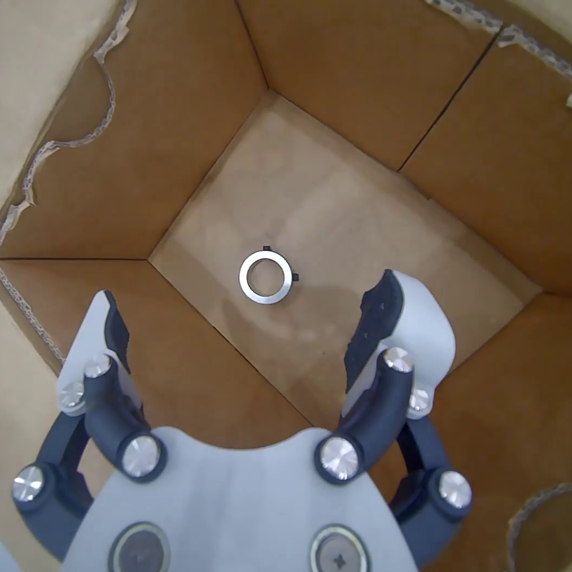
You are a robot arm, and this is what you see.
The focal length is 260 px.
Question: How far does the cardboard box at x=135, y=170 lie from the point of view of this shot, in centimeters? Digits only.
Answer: 19.3

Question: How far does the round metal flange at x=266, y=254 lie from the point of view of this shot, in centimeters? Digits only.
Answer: 23.6

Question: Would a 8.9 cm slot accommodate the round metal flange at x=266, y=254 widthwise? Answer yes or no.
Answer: Yes.

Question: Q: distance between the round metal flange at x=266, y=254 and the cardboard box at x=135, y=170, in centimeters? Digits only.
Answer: 12.5

